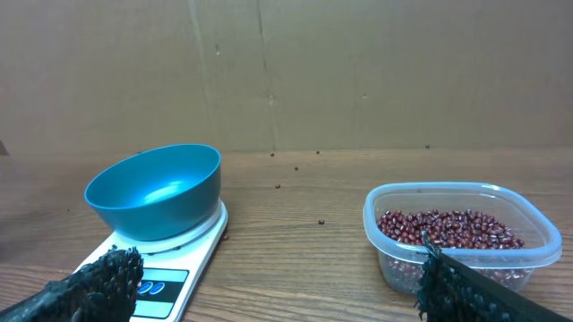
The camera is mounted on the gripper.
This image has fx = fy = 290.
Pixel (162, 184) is 2.1 inches above the tabletop.
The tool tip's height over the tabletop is 7.3 inches.
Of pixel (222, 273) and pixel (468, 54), pixel (222, 273) is lower.
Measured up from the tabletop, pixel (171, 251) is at 0.9 inches.
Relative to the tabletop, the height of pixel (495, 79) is 5.0 inches.
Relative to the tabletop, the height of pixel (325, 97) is 4.4 inches.
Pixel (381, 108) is 3.3 inches above the tabletop.
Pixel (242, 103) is 4.3 inches above the tabletop.
